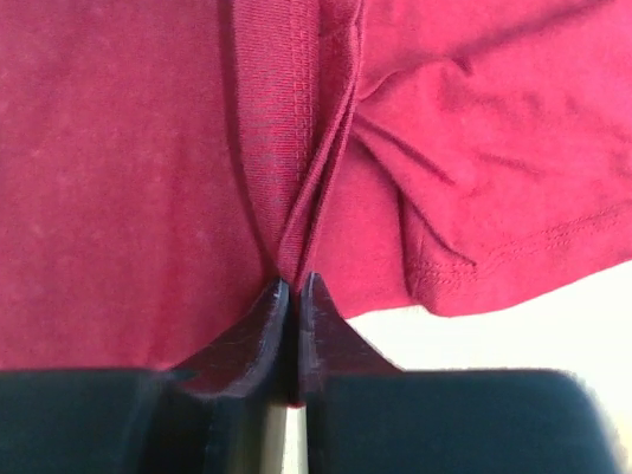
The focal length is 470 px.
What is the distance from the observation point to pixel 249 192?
14.9 cm

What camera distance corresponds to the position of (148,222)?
156mm

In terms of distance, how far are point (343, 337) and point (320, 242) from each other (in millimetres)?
88

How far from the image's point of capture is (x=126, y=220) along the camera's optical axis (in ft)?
0.506

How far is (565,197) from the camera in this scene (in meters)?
0.215

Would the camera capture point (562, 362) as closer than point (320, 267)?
No

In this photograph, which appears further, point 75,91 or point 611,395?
point 611,395

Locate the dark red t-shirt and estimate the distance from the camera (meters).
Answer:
[86, 150], 0.145 meters

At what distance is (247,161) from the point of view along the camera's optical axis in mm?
144

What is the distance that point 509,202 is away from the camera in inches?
8.19

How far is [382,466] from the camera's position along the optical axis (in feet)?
0.099

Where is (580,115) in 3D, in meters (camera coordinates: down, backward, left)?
(-0.053, -0.202, -0.116)

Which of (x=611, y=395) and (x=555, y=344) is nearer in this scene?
(x=555, y=344)

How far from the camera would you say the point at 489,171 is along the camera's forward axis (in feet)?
0.663

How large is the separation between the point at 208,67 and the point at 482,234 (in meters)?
0.130

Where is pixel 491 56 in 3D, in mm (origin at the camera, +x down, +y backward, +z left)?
(-71, -180, -69)

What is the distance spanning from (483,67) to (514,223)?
72mm

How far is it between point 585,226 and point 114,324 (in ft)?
0.679
